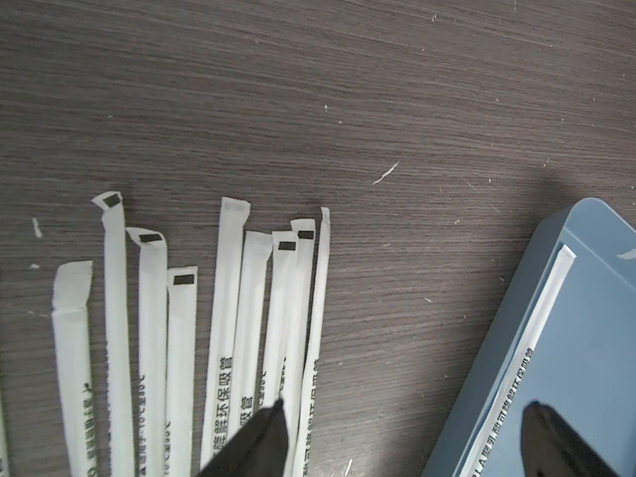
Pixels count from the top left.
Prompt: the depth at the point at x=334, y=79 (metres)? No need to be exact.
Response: 0.24

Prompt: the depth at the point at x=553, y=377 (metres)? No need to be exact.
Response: 0.23

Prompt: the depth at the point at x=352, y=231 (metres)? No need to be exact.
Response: 0.23

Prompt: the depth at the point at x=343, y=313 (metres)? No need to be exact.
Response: 0.22

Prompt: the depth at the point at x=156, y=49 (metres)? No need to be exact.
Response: 0.22

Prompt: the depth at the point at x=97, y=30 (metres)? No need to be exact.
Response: 0.22

